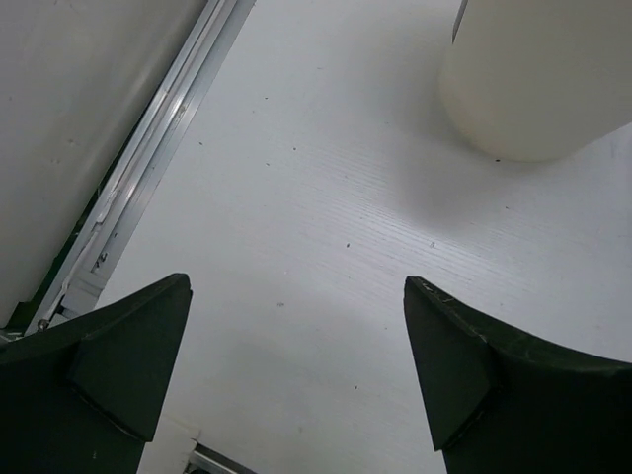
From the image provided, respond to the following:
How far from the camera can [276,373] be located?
33.2 cm

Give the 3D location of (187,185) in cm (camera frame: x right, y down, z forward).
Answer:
(-11.5, -5.3, 36.6)

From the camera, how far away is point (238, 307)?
0.34 meters

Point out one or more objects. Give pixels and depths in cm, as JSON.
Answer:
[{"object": "bin", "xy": [538, 75], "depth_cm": 23.7}, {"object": "metal rail", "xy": [148, 168], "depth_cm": 38.2}]

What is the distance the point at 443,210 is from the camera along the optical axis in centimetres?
34.8

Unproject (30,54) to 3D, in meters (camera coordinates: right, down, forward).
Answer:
(-0.204, -0.136, 0.281)

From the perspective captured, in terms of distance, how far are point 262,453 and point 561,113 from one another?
342 millimetres

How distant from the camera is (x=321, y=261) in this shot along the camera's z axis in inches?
13.63

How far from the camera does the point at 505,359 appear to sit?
0.235 ft

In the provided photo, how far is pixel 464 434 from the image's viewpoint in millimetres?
90

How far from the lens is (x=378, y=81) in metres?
0.37

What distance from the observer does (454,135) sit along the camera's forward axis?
0.36 m

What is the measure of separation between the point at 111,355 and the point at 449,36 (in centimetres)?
40.9

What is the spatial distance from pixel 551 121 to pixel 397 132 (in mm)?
128

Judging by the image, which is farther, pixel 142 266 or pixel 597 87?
pixel 142 266

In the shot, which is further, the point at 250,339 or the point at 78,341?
the point at 250,339

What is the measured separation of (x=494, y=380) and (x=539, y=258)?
12.12 inches

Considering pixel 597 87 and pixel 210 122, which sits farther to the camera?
pixel 210 122
